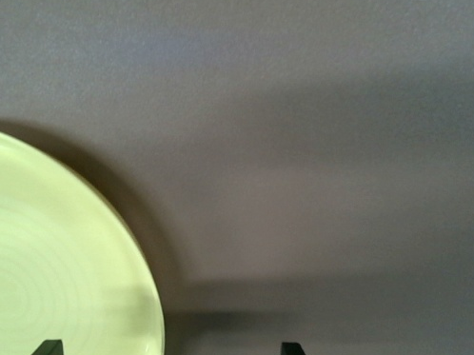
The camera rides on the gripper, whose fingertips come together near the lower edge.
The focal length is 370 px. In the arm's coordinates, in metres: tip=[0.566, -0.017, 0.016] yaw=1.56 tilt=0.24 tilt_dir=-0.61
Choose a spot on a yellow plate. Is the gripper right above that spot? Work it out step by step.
Yellow plate: pixel (14, 258)
Spot straight below the gripper: (183, 325)
Error right in the picture ≈ -0.082 m
Error up in the picture ≈ 0.034 m
Picture right, in the arm's axes = (cos(yaw), sin(yaw)) = (cos(1.56), sin(1.56)) = (0.011, 1.000)
Picture up, in the arm's axes = (-sin(yaw), cos(yaw)) = (-1.000, 0.011)
Move = error right × picture right + error up × picture up = -0.082 × (0.011, 1.000) + 0.034 × (-1.000, 0.011) = (-0.035, -0.082) m
New position = tip + move = (0.566, -0.017) + (-0.035, -0.082) = (0.531, -0.099) m
Length of the move = √((-0.035)² + (-0.082)²) = 0.089 m
Lined up (within 0.02 m)? 0.089 ≥ 0.02, so no
